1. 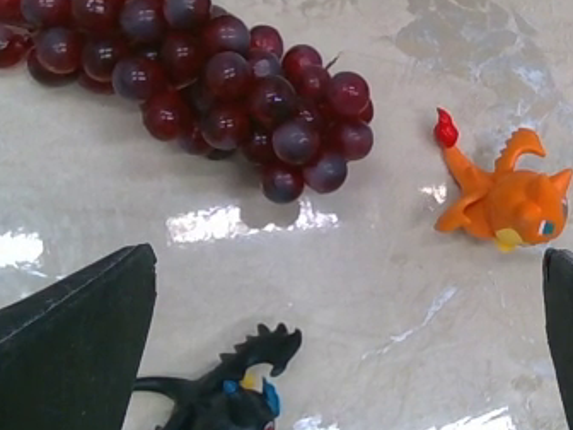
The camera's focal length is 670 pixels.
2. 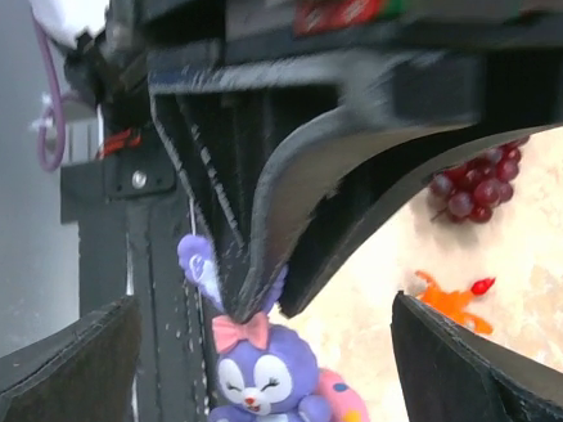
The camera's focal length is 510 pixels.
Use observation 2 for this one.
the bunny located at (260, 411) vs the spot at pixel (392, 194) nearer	The spot at pixel (392, 194)
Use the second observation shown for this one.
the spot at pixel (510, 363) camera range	90 mm
